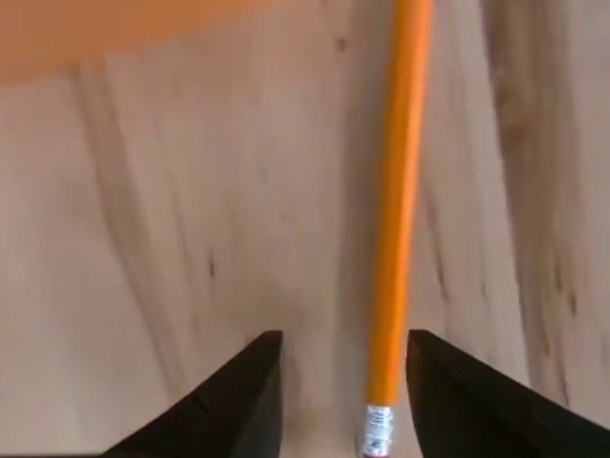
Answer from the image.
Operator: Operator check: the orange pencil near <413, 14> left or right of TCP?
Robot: right
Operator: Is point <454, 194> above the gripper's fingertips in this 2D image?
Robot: yes
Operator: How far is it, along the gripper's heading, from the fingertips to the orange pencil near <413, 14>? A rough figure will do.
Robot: 2cm
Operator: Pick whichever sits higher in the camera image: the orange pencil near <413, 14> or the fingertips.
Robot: the orange pencil near <413, 14>
